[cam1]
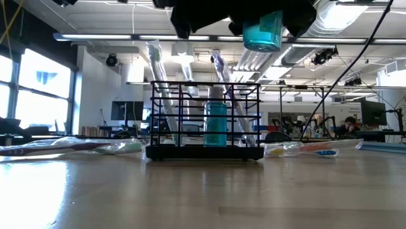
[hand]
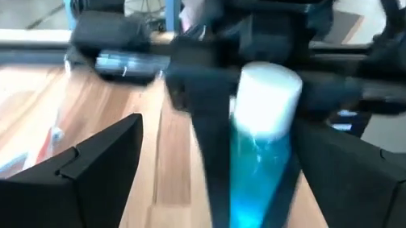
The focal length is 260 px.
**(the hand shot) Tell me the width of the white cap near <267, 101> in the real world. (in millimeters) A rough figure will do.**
23 mm

